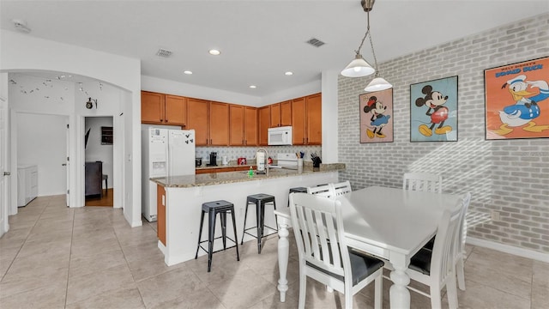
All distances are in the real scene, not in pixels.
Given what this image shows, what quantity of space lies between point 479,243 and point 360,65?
279 centimetres

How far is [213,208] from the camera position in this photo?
2.54 meters

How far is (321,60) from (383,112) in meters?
1.32

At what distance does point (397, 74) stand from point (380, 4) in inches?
60.5

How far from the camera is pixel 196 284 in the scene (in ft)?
7.23

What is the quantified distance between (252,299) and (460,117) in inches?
129

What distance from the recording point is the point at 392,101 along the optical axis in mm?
3678

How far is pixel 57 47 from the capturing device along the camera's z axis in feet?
10.2

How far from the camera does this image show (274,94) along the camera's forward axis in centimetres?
605

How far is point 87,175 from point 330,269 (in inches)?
262

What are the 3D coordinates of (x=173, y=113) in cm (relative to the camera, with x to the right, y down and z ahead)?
(-205, -83, 479)

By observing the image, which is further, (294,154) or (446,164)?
(294,154)

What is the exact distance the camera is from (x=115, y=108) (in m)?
5.26

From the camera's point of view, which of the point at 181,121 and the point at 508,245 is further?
the point at 181,121

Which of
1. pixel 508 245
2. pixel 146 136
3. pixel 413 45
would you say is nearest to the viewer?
pixel 508 245

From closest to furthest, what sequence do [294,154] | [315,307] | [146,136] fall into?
1. [315,307]
2. [146,136]
3. [294,154]

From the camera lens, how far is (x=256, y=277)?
231 centimetres

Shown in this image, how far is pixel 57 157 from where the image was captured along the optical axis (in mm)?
6234

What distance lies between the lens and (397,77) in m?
3.62

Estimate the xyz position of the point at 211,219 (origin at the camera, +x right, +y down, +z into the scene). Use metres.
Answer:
(-0.68, 0.70, 2.54)

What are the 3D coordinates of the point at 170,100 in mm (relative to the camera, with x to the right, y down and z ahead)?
(-2095, -1078, 4742)

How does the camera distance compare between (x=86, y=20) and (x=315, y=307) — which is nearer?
(x=315, y=307)

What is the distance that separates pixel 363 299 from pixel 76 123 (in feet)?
20.5
